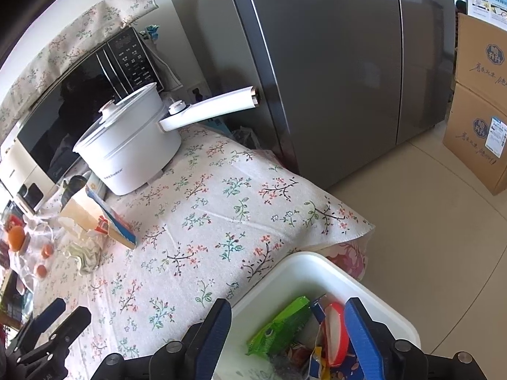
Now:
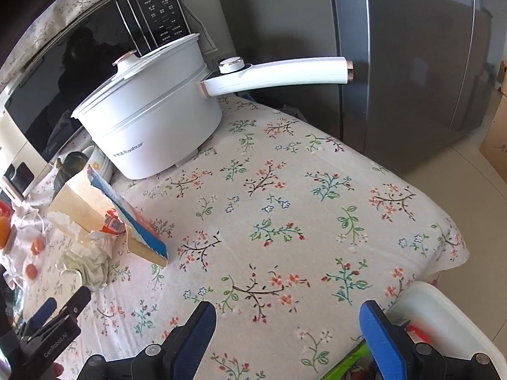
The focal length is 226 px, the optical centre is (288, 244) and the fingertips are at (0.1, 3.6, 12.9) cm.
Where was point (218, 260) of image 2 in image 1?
[162, 242]
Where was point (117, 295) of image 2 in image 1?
[104, 272]
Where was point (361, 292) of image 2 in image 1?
[237, 252]
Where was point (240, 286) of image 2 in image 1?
[171, 255]
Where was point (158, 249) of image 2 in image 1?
[129, 238]
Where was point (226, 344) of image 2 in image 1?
[158, 292]
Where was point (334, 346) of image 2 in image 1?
[215, 289]
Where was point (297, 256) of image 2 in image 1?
[204, 234]
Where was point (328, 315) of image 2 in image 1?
[214, 269]
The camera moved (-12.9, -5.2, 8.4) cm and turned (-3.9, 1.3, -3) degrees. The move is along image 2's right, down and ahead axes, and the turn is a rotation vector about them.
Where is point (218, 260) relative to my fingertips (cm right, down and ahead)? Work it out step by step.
Same point in image 1: (162, 242)
Lens distortion: too large to triangulate
Depth ≈ 22.0 cm
Right of the camera ≈ -7.0 cm
Down from the camera ≈ 1.6 cm
Offset = (right, down, depth) - fingertips = (-7.0, 1.6, 22.0) - (0.1, 3.6, 12.9) = (-7.1, -2.0, 9.1) cm
Between the fingers? no
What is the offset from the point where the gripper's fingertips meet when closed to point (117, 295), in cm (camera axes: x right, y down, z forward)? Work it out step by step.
Same point in image 1: (104, 272)
Lens distortion: too large to triangulate
Depth ≈ 22.1 cm
Right of the camera ≈ -21.5 cm
Down from the camera ≈ 6.4 cm
Offset = (right, down, depth) - fingertips = (-21.5, 6.4, 22.1) - (0.1, 3.6, 12.9) = (-21.6, 2.8, 9.2) cm
Between the fingers? no
